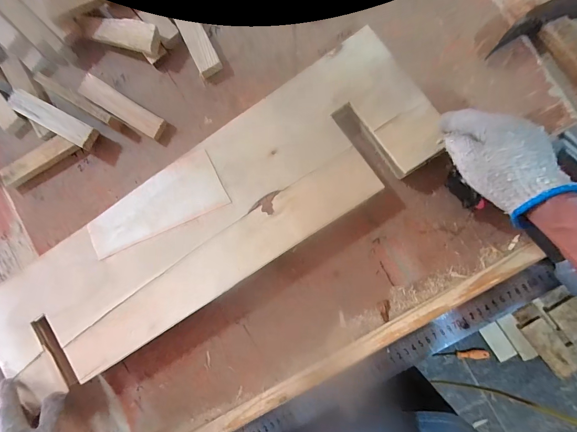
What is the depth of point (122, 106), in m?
0.475
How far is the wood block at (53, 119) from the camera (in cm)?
48.5
